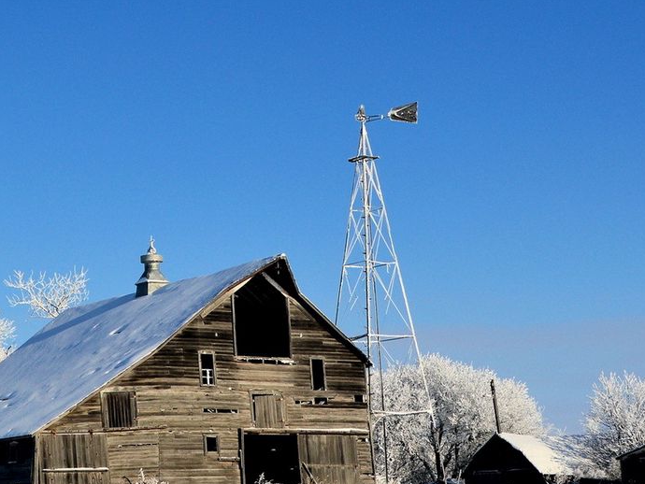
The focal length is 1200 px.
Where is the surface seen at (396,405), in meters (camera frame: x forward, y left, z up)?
(80.43, -4.85, -10.74)

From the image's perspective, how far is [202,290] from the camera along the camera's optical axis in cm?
4249

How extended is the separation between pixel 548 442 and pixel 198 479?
1537 inches

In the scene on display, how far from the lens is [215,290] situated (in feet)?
135

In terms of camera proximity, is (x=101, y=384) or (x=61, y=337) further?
(x=61, y=337)

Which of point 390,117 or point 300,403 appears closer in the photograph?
point 300,403

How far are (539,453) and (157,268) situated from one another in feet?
95.3

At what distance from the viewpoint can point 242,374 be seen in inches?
1624

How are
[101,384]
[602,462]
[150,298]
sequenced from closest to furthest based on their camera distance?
[101,384], [150,298], [602,462]

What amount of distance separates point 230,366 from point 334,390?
14.3 ft

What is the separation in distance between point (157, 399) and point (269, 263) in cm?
618

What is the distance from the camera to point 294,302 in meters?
43.0

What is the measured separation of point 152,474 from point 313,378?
718cm

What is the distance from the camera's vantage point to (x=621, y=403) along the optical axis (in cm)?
7175

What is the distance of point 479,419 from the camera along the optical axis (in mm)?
81597

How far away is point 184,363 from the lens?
39.9m

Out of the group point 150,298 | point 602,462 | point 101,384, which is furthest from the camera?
point 602,462

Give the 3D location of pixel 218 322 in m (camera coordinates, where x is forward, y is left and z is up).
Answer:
(40.91, 3.56, -2.76)

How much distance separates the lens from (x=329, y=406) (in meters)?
43.0

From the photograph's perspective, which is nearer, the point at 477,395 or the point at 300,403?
the point at 300,403

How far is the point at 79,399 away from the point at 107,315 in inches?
395

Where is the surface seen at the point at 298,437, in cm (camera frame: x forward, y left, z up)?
(4209, 85, -677)

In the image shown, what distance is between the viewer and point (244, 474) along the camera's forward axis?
4045 cm
